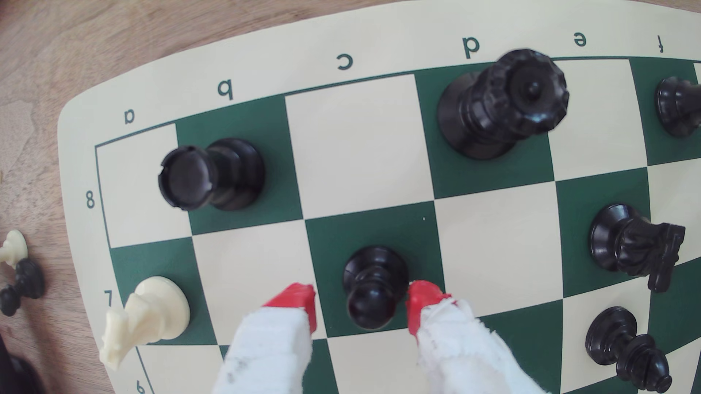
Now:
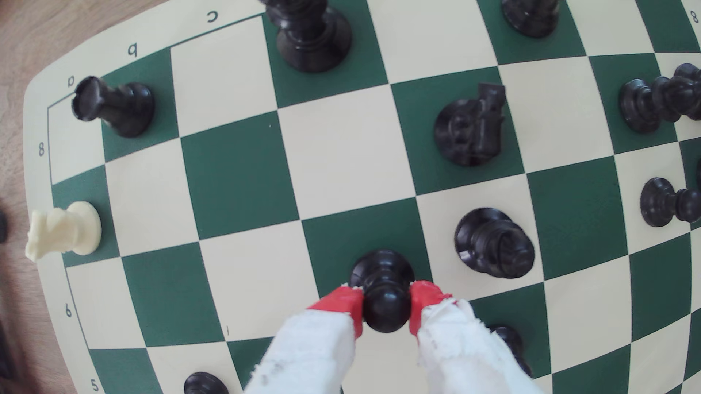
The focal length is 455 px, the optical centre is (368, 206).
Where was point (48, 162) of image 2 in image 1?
[102, 218]
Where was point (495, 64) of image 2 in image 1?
[647, 163]
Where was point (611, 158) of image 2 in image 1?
out of view
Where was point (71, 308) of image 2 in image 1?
[145, 386]
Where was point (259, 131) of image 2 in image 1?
[412, 223]
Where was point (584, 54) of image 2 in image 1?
out of view
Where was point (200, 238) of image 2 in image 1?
[331, 335]
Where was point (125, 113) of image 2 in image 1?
[231, 189]
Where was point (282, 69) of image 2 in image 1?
[442, 149]
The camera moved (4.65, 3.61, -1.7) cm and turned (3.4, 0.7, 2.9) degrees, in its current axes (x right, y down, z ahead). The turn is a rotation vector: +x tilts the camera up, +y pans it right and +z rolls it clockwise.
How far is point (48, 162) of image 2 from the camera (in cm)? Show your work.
In image 1: (102, 218)
Lens distortion: too large to triangulate
Depth by eye ≈ 14.7 cm
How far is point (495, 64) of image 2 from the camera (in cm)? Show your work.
In image 1: (647, 163)
Lens distortion: too large to triangulate
Depth by eye ≈ 13.8 cm
